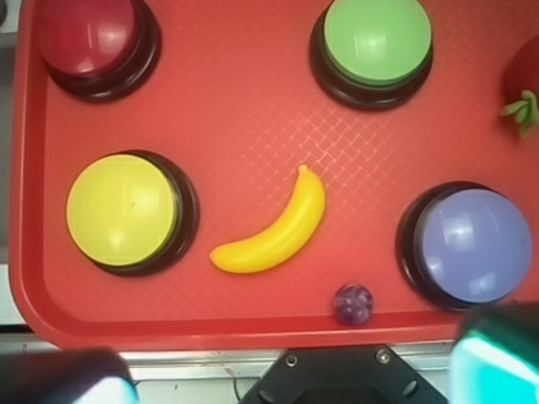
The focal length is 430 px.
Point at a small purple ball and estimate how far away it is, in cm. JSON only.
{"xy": [354, 302], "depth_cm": 27.5}
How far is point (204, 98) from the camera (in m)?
0.30
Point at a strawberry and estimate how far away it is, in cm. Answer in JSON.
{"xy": [538, 72], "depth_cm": 27.2}
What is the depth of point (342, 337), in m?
0.28
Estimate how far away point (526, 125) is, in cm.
28.6
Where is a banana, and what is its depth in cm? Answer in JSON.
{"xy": [273, 232], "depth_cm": 27.9}
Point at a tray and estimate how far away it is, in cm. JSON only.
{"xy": [245, 126], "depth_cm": 30.0}
